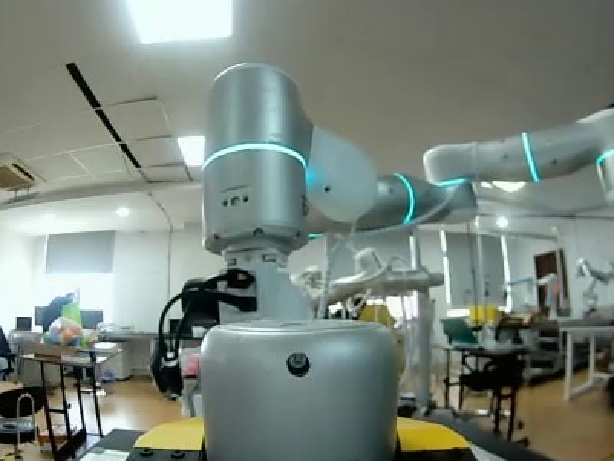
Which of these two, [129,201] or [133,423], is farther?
[129,201]

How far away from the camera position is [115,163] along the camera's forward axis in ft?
10.14

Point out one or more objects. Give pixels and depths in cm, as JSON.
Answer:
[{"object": "probe", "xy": [300, 440], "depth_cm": 6.1}]

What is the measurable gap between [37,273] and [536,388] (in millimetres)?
7375

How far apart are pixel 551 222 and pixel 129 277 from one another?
6.92 meters

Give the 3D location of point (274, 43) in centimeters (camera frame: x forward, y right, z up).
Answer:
(186.4, -20.5, 123.3)

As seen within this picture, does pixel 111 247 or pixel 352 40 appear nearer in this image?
pixel 352 40

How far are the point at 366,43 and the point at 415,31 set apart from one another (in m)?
0.33

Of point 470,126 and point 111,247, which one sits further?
point 111,247

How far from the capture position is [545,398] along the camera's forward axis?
88.25 inches

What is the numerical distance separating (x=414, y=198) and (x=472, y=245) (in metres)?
4.51

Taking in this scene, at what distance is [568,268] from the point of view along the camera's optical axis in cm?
430.1

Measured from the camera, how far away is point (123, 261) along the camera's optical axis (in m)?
4.44

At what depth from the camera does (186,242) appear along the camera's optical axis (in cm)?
470.7

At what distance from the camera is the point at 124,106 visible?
2.21 m

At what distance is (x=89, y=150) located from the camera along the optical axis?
8.901ft

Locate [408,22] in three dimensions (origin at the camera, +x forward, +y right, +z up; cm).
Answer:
(163.6, 60.5, 131.4)

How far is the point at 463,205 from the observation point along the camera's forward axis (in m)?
0.58
